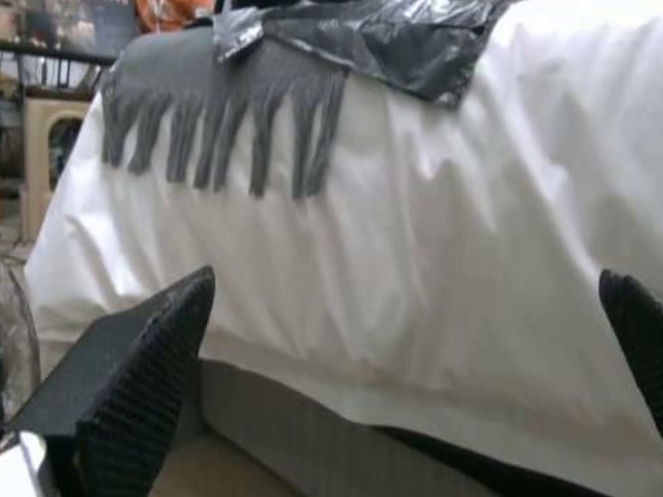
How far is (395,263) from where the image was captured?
423 mm

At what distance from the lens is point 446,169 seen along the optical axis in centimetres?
38.5

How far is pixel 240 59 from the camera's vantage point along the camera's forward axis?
546mm

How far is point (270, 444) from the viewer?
0.76 m

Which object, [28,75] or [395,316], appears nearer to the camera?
[395,316]

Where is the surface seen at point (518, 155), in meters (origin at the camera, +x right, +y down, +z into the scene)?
(0.147, -0.055, 0.353)

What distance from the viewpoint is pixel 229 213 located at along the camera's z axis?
0.56m

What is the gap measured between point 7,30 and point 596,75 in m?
1.95

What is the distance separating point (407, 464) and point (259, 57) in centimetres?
39.0

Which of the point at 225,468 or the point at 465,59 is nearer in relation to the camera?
the point at 465,59

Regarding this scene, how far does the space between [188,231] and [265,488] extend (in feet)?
1.13

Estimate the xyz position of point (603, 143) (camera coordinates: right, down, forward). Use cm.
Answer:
(19.8, -5.8, 32.1)

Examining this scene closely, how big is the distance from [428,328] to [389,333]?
0.04 meters

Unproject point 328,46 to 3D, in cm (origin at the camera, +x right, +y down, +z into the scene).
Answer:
(-0.3, -15.4, 47.6)

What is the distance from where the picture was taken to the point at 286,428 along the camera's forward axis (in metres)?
0.73

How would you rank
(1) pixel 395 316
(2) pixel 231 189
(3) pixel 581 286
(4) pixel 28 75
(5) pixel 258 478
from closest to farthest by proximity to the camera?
(3) pixel 581 286 → (1) pixel 395 316 → (2) pixel 231 189 → (5) pixel 258 478 → (4) pixel 28 75

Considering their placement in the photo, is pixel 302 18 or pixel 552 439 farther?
pixel 302 18

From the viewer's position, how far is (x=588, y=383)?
13.32 inches

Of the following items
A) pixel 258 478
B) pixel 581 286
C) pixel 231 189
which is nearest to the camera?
pixel 581 286

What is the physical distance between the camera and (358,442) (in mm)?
596

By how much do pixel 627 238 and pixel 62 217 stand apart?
70.2 cm

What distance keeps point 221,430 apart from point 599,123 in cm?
72.9

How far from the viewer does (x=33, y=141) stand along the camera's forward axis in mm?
1735
